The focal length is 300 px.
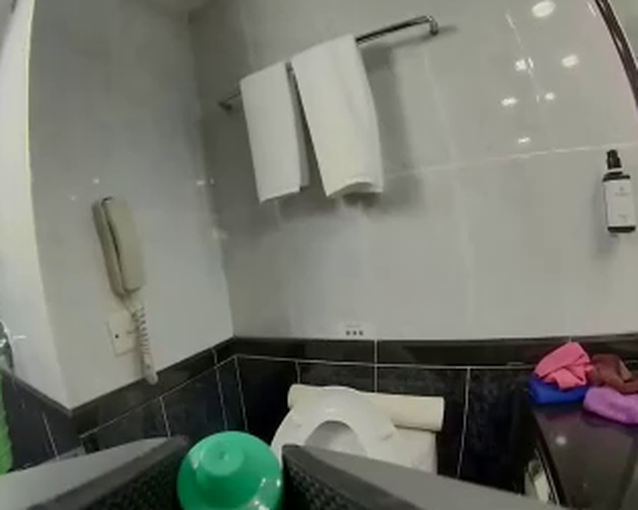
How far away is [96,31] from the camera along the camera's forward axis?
1.898 feet

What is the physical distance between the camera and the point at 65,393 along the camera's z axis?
0.427 m

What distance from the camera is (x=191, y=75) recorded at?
929 mm

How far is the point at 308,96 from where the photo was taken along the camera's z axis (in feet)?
2.396

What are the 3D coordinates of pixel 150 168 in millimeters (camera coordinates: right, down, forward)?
(-433, -241, 721)

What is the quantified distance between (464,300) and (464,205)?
0.217 m

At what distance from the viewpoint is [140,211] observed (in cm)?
67.4

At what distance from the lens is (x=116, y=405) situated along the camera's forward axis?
0.525 metres

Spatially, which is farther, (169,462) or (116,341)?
(116,341)

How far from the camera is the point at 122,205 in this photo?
570mm

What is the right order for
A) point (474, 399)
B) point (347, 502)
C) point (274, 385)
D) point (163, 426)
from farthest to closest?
point (274, 385) → point (474, 399) → point (163, 426) → point (347, 502)

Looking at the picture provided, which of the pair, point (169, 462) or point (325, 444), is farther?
point (325, 444)

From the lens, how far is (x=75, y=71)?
1.722 ft

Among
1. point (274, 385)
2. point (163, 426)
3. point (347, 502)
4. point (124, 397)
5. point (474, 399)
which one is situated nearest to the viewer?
point (347, 502)

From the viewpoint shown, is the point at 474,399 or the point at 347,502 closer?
the point at 347,502

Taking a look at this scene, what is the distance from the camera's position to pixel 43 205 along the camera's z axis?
0.443 m

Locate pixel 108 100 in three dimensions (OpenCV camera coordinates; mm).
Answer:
(-499, -409, 610)

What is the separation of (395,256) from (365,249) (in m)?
0.076

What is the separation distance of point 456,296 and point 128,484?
77.3 centimetres

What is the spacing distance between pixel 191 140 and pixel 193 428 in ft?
2.899

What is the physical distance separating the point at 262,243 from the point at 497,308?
2.092ft

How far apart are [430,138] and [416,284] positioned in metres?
0.346

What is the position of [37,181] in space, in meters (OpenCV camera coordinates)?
(-0.536, -0.164, 0.434)
